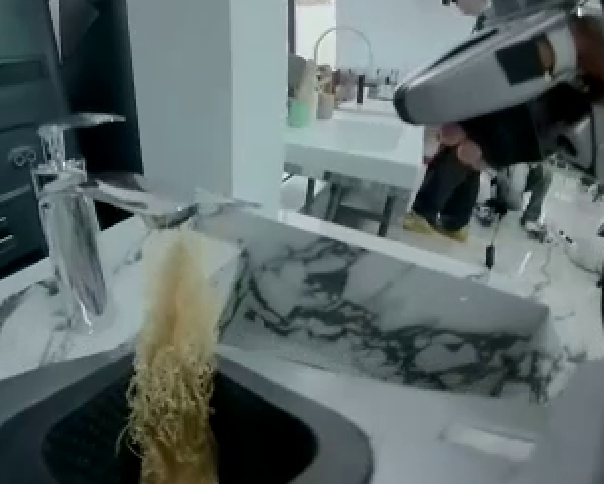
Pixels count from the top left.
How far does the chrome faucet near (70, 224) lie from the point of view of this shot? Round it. roughly 16 centimetres
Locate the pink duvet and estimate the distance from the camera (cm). can't see any pink duvet
